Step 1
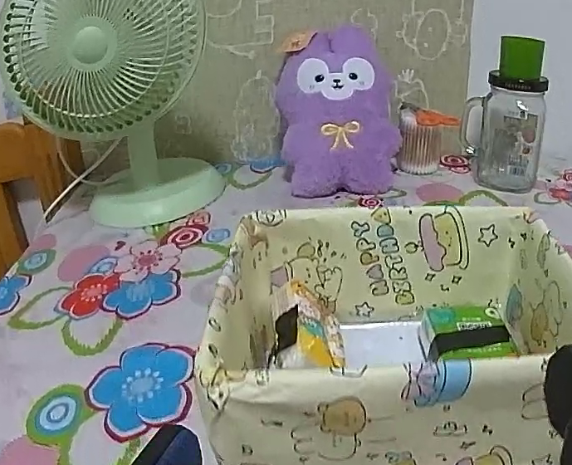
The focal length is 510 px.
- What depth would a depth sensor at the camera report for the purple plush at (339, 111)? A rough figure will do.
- 56 cm.
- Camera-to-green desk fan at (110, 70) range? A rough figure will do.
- 44 cm.
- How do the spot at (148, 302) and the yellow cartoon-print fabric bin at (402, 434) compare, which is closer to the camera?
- The yellow cartoon-print fabric bin at (402, 434).
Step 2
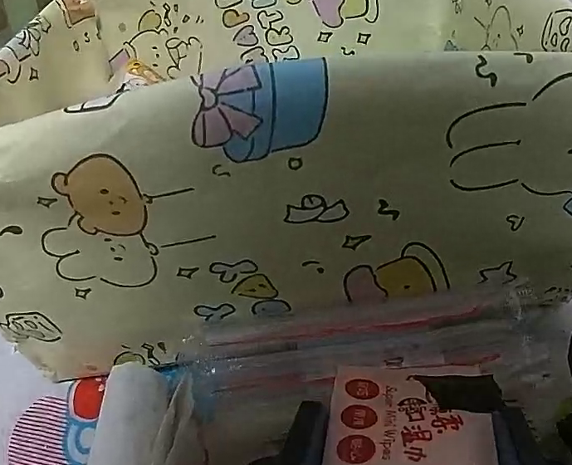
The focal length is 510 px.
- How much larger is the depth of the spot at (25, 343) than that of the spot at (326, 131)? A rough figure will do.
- 4 cm.
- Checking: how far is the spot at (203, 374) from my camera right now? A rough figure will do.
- 15 cm.
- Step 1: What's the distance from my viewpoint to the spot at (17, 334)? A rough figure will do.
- 40 cm.
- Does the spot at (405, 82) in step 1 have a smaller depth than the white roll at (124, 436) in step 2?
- No.
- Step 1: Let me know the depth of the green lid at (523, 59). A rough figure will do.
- 50 cm.
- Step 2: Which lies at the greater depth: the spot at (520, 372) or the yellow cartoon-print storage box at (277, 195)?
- The spot at (520, 372).
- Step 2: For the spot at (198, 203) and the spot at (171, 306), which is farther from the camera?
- The spot at (171, 306).
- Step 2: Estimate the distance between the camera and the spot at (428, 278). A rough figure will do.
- 14 cm.
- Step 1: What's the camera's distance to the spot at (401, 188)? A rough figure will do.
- 58 cm.
